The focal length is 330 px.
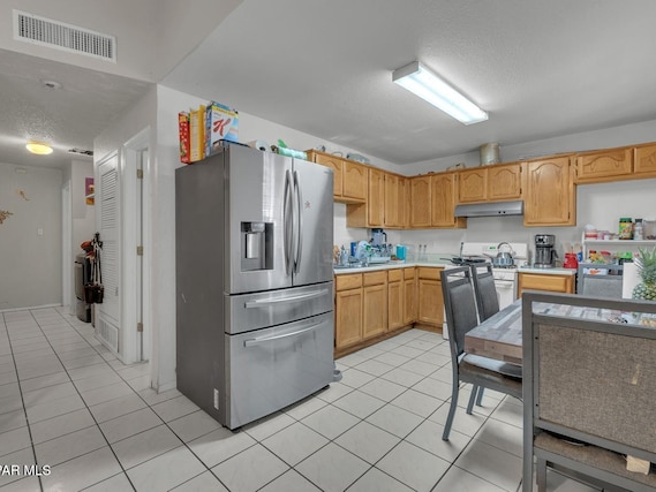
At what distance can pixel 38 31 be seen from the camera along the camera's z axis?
2.24 meters

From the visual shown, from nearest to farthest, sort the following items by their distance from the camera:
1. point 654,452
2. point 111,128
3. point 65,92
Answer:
point 654,452
point 65,92
point 111,128

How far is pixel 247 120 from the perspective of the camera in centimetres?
323

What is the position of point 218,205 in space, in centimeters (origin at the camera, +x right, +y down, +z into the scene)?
(-71, -26, 216)

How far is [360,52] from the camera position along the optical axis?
216cm

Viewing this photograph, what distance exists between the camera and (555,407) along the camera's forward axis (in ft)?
3.77

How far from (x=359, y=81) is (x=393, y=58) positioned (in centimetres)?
38

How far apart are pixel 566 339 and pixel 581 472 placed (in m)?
0.51

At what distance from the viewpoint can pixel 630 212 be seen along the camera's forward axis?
3.34m

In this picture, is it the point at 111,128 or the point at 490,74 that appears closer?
the point at 490,74

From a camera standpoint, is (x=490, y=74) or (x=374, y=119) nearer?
(x=490, y=74)

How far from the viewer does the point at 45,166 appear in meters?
5.70

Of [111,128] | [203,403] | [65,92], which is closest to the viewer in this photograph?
[203,403]

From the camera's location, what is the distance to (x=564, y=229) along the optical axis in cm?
375

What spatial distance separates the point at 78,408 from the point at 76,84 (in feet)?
8.06

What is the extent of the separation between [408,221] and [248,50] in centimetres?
336

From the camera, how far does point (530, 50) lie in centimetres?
208

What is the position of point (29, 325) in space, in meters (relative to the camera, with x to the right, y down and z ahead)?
(-4.13, 1.10, 4.67)

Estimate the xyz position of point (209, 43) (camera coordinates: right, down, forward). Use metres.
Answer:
(-0.75, -1.29, 2.09)

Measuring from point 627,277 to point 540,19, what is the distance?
1.57 m

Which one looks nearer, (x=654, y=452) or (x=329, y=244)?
(x=654, y=452)

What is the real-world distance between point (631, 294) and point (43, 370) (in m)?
4.63

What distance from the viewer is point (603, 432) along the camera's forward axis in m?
1.06
